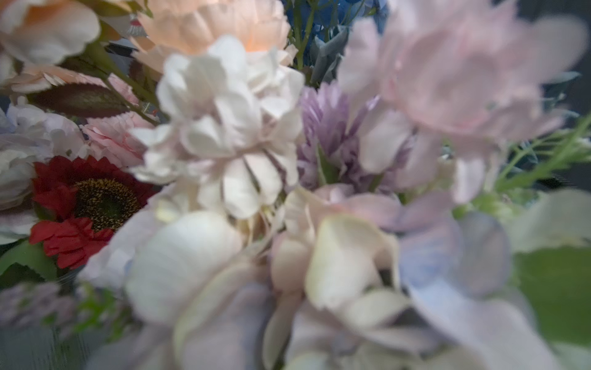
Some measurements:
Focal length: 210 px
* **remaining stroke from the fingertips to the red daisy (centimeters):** 8.7
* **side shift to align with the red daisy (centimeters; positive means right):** -16.3
